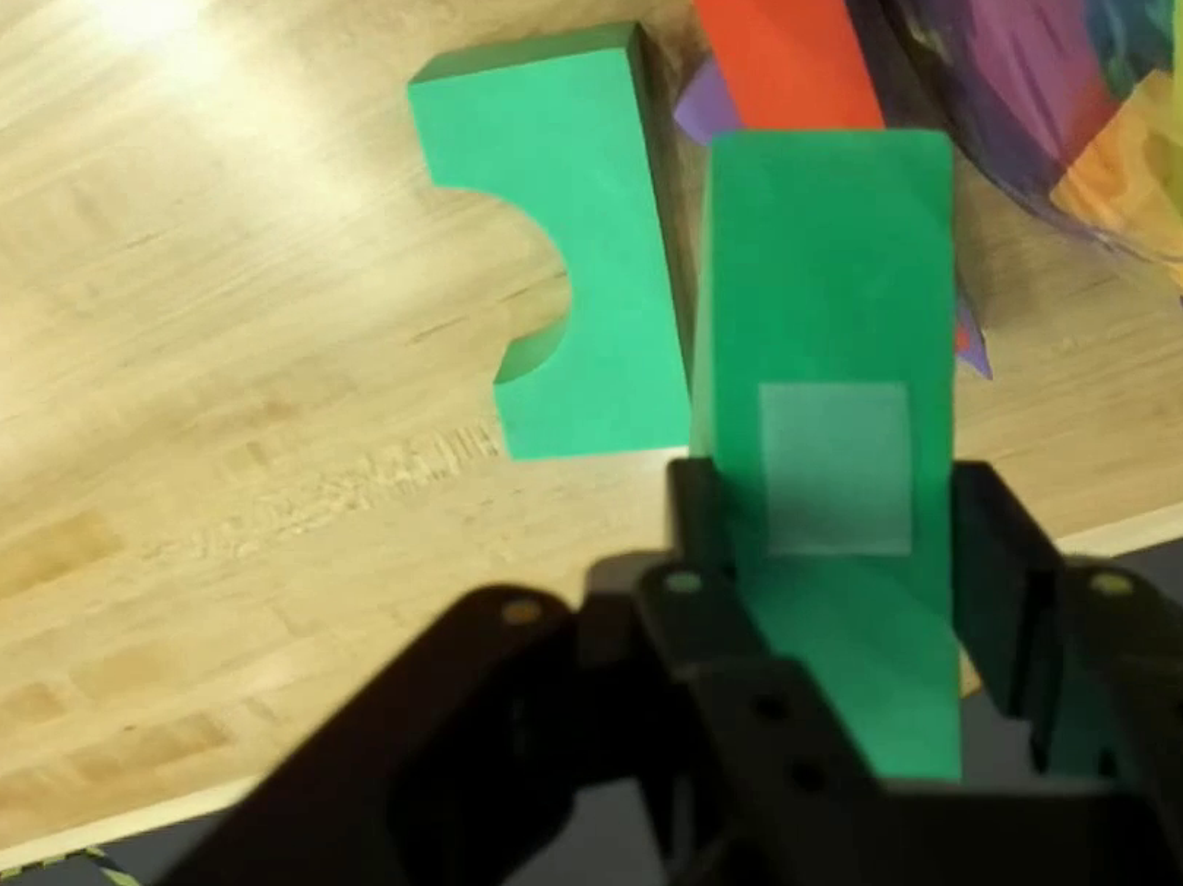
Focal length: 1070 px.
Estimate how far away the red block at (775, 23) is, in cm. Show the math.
Actual size ≈ 3.8 cm
Endpoints: (709, 46), (844, 0)
Size in the image = √((844 − 709)² + (46 − 0)²) = 143 px
Depth = focal length × actual size / size in the image = 1070 × 3.8 / 143 = 28.4 cm
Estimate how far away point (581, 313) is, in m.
0.388
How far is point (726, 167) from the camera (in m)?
0.158
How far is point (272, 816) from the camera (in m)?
0.087
